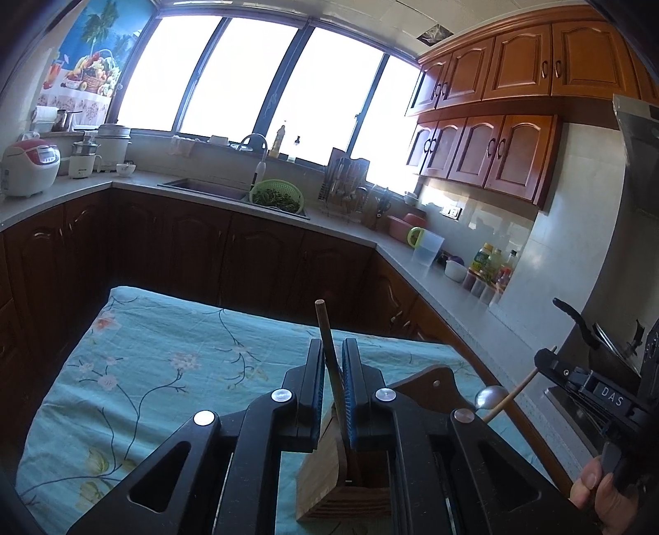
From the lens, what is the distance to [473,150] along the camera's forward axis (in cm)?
112.7

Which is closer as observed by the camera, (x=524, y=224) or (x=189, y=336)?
(x=189, y=336)

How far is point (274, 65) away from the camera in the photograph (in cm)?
135.1

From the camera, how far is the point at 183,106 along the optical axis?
1.318 meters

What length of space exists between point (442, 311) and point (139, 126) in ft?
7.637

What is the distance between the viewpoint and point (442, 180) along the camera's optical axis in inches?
56.29

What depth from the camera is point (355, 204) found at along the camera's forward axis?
169.9 centimetres

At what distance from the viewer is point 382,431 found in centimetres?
6.7

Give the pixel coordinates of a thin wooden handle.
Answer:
(328, 346)

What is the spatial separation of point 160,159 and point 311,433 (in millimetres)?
2050

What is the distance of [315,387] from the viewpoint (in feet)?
0.279

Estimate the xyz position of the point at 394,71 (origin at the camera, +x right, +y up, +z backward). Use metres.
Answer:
(0.516, 1.711, -1.518)

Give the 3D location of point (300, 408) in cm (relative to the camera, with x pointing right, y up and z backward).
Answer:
(-1.0, -4.1, -7.5)

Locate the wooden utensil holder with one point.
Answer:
(325,482)

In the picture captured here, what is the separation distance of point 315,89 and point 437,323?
1.788 m

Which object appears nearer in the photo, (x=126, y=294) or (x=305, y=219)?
(x=126, y=294)

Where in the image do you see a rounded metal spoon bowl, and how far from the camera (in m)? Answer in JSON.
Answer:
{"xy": [490, 397], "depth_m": 0.224}

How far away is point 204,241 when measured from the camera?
1168mm

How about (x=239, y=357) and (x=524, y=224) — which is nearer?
(x=239, y=357)

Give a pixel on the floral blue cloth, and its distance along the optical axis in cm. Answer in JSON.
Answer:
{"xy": [165, 350], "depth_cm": 31.3}

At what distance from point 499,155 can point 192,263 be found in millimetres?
1660
